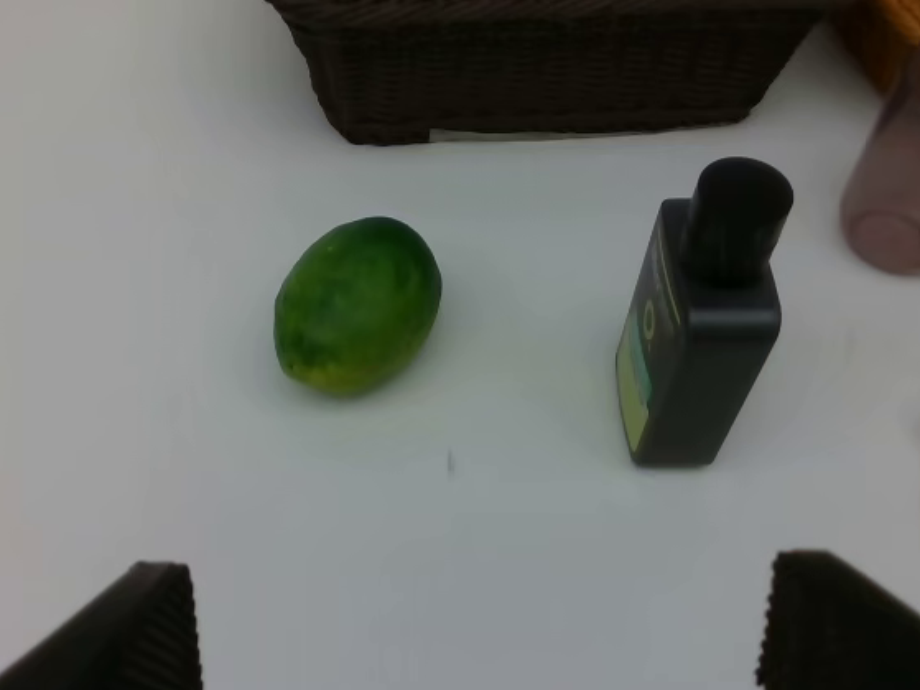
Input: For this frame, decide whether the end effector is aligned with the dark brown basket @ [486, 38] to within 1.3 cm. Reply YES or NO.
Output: NO
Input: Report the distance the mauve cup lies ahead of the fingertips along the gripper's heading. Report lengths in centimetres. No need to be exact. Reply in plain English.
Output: It's 35 cm.
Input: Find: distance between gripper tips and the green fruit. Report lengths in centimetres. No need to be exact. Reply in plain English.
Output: It's 28 cm.
